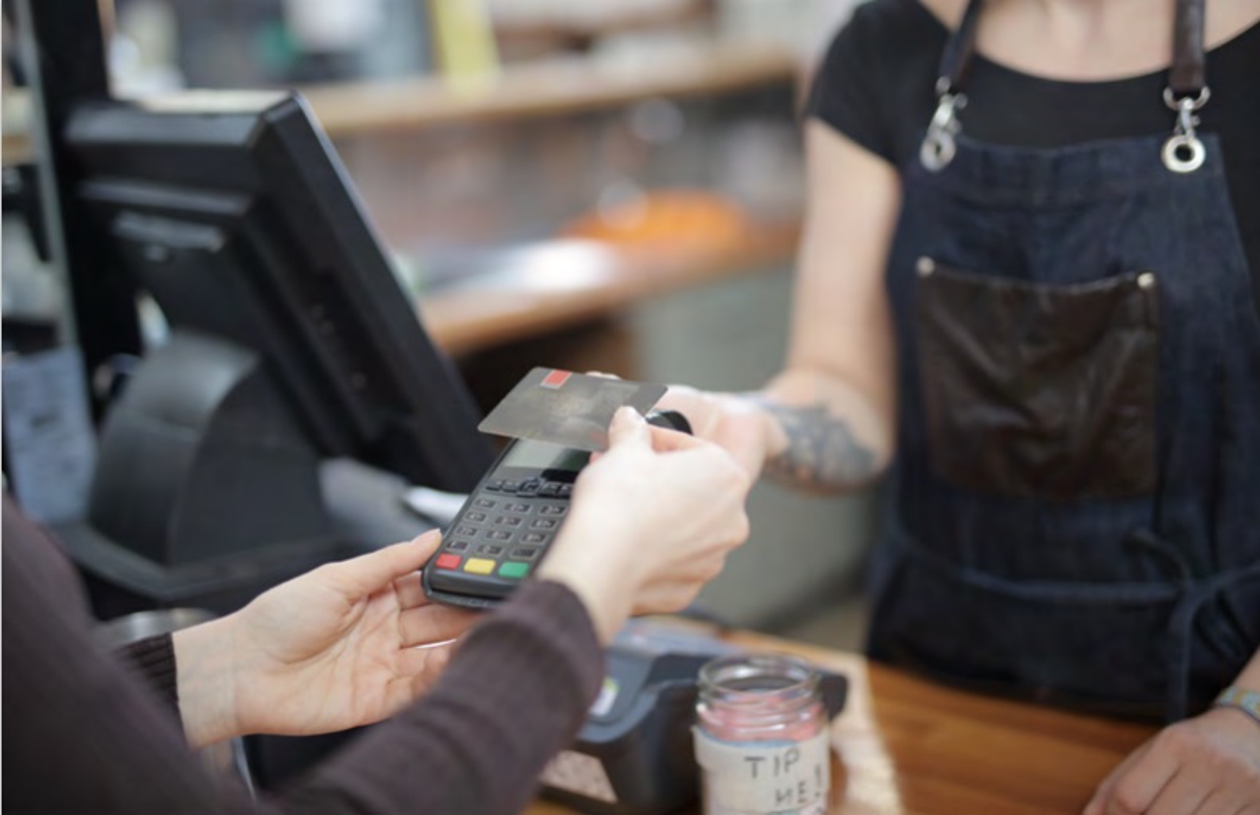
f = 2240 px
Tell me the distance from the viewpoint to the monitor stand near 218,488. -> 130.7 cm
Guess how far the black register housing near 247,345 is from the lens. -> 130.8 cm
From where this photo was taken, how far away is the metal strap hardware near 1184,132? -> 126.2 cm
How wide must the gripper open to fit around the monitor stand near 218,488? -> 18.1 cm
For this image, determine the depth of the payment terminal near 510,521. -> 104.6 cm
